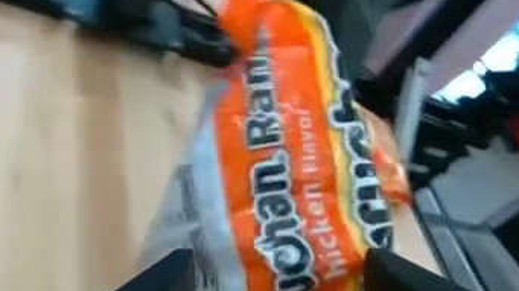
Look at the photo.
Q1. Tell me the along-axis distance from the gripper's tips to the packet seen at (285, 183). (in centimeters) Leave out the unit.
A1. 0.6

